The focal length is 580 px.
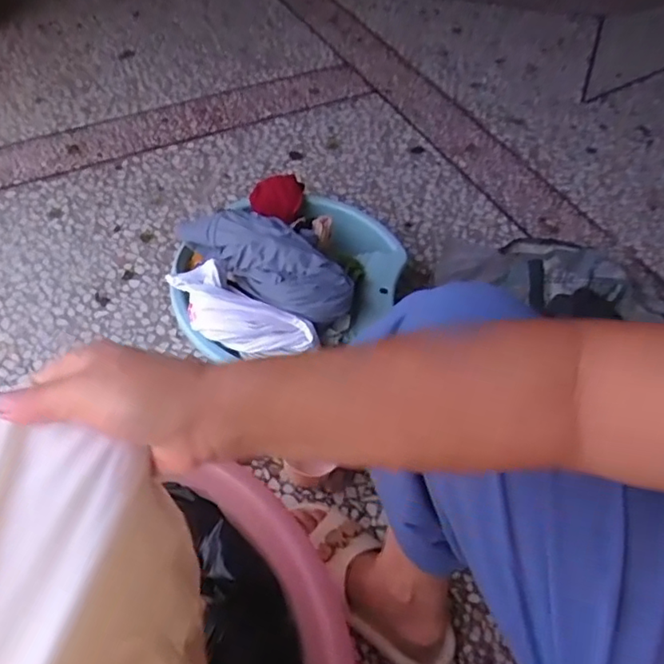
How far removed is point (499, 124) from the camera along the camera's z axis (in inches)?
51.27

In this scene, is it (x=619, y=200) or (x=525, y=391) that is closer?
(x=525, y=391)

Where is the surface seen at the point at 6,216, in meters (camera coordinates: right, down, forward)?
(-0.627, -0.223, 1.040)

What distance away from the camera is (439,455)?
318 millimetres

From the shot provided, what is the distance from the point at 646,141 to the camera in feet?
4.413

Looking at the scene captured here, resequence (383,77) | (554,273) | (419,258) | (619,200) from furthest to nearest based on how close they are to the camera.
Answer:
(383,77) > (619,200) > (419,258) > (554,273)

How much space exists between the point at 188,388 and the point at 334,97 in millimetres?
1184

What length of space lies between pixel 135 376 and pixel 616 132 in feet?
4.511

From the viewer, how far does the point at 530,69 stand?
4.566 feet

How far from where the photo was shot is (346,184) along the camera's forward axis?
3.734 ft

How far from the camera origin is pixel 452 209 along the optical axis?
1.146 metres

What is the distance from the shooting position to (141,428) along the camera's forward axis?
0.283 metres

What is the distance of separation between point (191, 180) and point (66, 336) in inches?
16.48

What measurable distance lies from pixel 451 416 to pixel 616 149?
123.6 centimetres

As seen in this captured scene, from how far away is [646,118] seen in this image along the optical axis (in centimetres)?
138.8

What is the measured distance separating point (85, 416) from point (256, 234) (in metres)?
0.517

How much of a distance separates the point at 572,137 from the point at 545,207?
257 mm

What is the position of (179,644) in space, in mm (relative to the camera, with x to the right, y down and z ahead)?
(-120, 242, 451)

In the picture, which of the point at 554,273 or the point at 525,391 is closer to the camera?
the point at 525,391

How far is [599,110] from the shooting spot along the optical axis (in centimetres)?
137.7

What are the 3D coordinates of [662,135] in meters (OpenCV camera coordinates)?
(0.721, -0.439, 1.362)

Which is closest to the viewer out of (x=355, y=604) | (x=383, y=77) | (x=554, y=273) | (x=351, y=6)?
(x=355, y=604)
